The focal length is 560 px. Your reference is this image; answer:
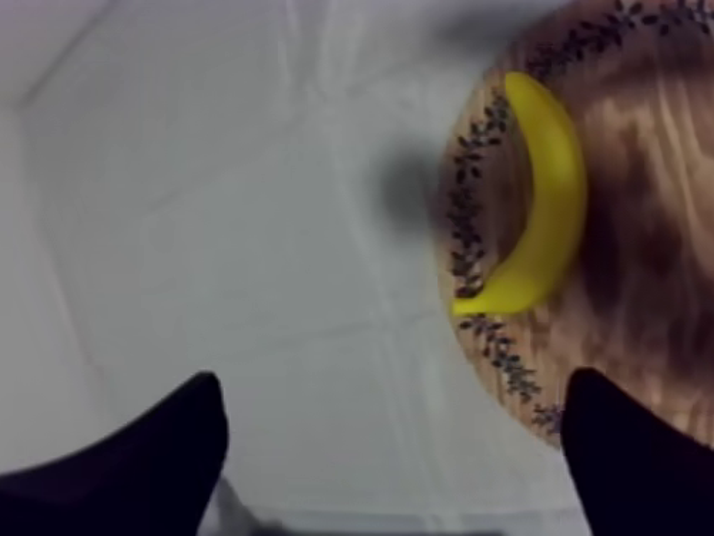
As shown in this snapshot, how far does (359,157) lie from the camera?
1.246 feet

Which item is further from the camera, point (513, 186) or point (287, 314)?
point (287, 314)

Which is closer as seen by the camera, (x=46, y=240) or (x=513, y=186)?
(x=513, y=186)

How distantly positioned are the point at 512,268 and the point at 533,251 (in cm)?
1.8

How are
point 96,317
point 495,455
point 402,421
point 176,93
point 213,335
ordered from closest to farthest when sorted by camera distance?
point 495,455 → point 402,421 → point 176,93 → point 213,335 → point 96,317

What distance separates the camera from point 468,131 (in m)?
0.322

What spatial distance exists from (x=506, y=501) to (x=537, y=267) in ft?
0.659

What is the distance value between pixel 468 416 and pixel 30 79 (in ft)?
2.100

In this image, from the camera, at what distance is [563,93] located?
0.289 m

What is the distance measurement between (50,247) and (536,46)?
64.8cm

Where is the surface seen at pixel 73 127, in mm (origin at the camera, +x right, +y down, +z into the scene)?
(-335, -162, 572)

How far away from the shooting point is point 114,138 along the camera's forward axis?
0.530 m

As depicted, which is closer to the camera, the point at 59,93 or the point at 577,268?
the point at 577,268

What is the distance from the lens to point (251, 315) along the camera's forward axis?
47.4 centimetres

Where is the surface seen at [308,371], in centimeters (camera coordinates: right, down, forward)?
(-4.1, 8.6, 45.5)

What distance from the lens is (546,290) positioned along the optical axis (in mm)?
300

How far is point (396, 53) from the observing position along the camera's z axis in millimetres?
345

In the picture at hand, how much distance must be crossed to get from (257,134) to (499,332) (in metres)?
0.238

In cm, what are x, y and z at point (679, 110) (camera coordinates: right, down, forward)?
(17.6, -8.8, 25.9)

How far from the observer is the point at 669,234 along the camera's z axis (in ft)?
0.918

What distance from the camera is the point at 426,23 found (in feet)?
1.079

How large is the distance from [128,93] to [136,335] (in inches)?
10.41

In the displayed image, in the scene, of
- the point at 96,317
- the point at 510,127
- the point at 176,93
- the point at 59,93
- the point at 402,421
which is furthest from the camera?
the point at 96,317
